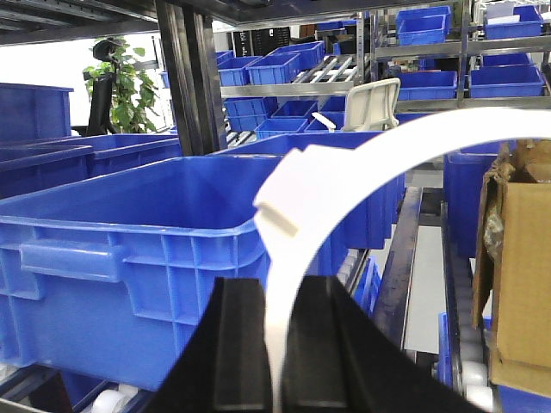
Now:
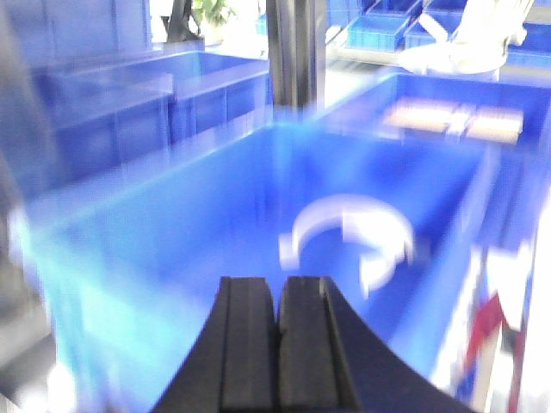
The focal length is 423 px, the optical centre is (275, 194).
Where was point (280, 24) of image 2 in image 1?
[184, 100]
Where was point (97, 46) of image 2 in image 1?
[18, 132]
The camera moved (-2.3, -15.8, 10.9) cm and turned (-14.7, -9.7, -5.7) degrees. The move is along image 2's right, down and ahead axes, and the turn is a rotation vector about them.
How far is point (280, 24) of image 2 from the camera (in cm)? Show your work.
In image 1: (184, 100)
Lens distortion: small
Without the rotation = (184, 100) rotated by (14.7, 9.7, 5.7) degrees = (268, -26)
Disparity in y = -26 - 24 = -50 px
Pixels from centre = -26 - 194 = -220 px
Depth = (focal length × move down - pixels from centre × move ahead) / disparity = (423 × (-15.8) - (-220) × 10.9) / (-50) = (-6683.4 - (-2398)) / (-50) = -4285.4 / (-50) = 85.7 cm
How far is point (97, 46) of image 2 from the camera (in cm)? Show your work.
In image 1: (18, 132)
Lens distortion: small
Without the rotation = (18, 132) rotated by (14.7, 9.7, 5.7) degrees = (105, 2)
Disparity in y = 2 - 46 = -44 px
Pixels from centre = 2 - 194 = -192 px
Depth = (focal length × move down - pixels from centre × move ahead) / disparity = (423 × (-15.8) - (-192) × 10.9) / (-44) = (-6683.4 - (-2092.8)) / (-44) = -4590.6 / (-44) = 104.3 cm
